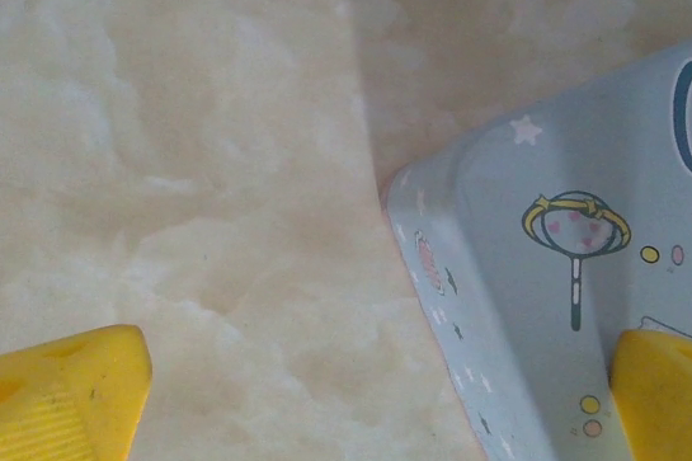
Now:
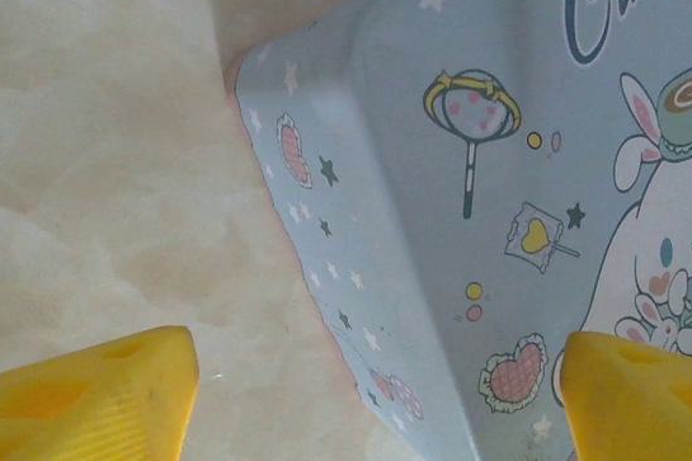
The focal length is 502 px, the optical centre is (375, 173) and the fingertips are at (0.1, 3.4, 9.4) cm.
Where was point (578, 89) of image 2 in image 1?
out of view
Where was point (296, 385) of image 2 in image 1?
out of view
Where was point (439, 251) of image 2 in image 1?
[548, 362]
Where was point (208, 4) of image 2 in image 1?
[363, 142]
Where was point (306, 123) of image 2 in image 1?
[433, 239]
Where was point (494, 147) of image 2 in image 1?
[602, 262]
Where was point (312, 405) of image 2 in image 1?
out of view
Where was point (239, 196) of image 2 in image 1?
[389, 303]
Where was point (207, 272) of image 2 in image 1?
[361, 373]
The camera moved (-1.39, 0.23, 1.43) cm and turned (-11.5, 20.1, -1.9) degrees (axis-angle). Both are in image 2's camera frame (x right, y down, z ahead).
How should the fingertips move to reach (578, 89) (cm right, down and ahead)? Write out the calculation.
Match in image 1: out of view, so can't triangulate
Estimated depth ≈ 10.2 cm
Right of the camera = (x - centre x) × depth / focal length = (578 - 375) × 10.2 / 502 = 4.1 cm
Down from the camera = (y - centre y) × depth / focal length = (89 - 173) × 10.2 / 502 = -1.7 cm
From the fingertips = (right, down, depth) - fingertips = (4.1, -1.7, 10.2) - (0.1, 3.4, 9.4) = (4.0, -5.1, 0.8) cm
Between the fingers? no
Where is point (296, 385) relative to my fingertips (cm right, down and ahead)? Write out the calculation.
Match in image 1: out of view, so can't triangulate
Estimated depth ≈ 15.8 cm
Right of the camera = (x - centre x) × depth / focal length = (296 - 375) × 15.8 / 502 = -2.5 cm
Down from the camera = (y - centre y) × depth / focal length = (385 - 173) × 15.8 / 502 = 6.7 cm
From the fingertips = (right, down, depth) - fingertips = (-2.5, 6.7, 15.8) - (0.1, 3.4, 9.4) = (-2.6, 3.3, 6.4) cm
Between the fingers? no
